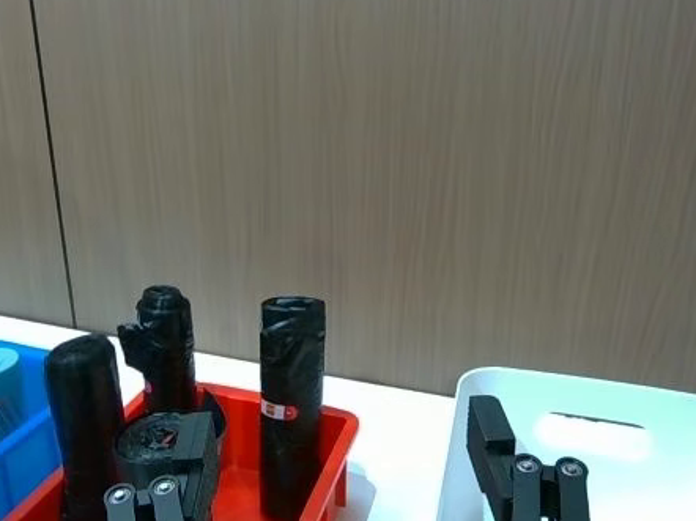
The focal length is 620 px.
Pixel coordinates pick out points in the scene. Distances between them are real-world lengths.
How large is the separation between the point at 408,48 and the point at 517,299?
249 mm

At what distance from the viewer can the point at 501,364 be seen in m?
0.607

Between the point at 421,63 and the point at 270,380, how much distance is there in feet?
0.972

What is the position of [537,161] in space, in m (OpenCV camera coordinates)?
(0.162, -0.085, 0.533)

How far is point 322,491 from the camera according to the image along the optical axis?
1.309ft

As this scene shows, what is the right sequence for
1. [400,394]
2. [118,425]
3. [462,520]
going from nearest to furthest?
1. [118,425]
2. [462,520]
3. [400,394]

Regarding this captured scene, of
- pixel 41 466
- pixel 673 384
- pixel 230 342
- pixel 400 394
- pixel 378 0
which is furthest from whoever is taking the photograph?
pixel 230 342

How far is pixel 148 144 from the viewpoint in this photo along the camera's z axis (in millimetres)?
633

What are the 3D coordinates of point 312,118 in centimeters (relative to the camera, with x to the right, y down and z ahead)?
(-3.3, -13.3, 57.5)

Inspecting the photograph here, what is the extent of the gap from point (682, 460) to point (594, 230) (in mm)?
193

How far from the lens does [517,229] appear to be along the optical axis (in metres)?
0.558

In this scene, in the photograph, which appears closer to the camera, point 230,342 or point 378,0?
point 378,0

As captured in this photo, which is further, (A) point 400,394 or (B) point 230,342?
(B) point 230,342

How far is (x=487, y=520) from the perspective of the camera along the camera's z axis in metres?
0.475

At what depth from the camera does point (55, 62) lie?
2.065 ft

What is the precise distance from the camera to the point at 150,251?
67.8cm

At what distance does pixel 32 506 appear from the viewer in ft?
1.232

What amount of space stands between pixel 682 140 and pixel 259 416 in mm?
401

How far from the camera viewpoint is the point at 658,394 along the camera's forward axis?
43.0cm

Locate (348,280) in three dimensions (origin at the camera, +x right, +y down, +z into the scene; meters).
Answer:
(0.000, 0.020, 0.623)

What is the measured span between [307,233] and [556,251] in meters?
0.234

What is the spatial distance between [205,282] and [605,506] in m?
0.429

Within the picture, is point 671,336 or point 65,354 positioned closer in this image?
point 65,354
